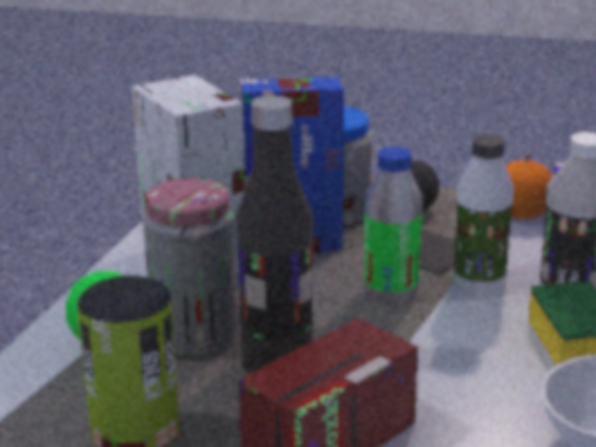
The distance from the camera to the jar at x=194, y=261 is 96 centimeters.
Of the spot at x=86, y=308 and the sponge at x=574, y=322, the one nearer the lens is the spot at x=86, y=308.
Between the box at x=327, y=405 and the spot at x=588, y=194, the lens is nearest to the box at x=327, y=405.
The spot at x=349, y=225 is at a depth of 123 centimeters.
